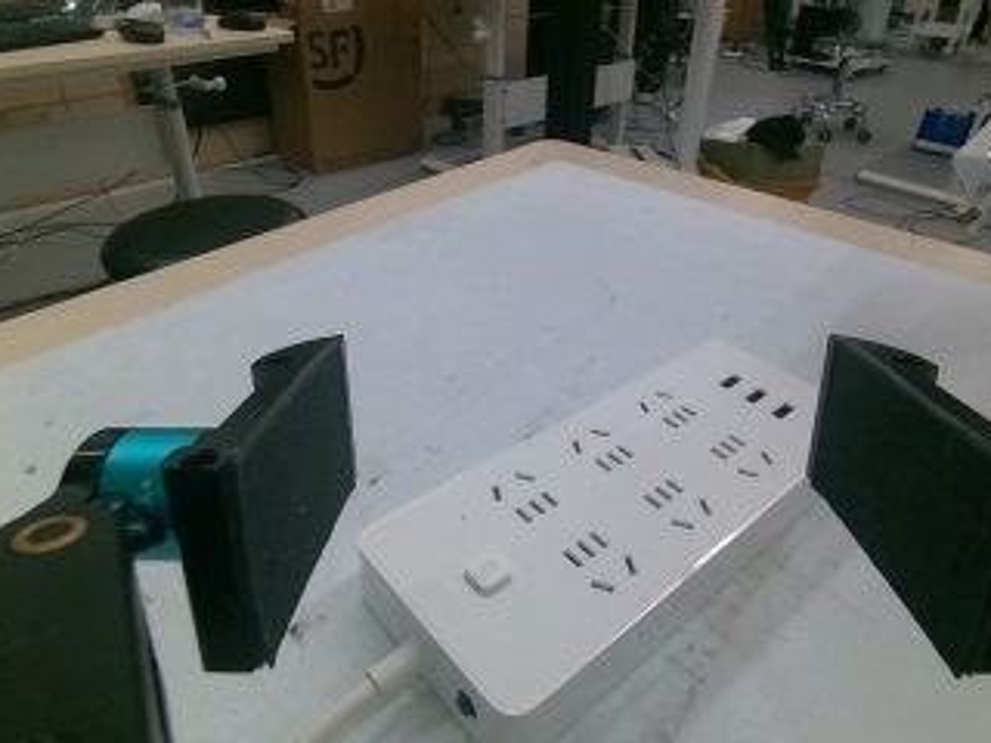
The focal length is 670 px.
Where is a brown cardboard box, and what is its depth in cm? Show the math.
Location: (342, 75)
Edge pixels: (270, 87), (419, 84)
Apparent size = √((419 − 270)² + (87 − 84)²) = 149 px
Actual size ≈ 57.6 cm
Distance = focal length × actual size ÷ apparent size = 670 × 57.6 ÷ 149 = 259.0 cm
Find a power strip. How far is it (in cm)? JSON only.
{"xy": [552, 561], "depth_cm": 22.6}
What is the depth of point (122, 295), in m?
0.44
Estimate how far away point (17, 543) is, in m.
0.06
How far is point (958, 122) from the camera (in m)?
2.95
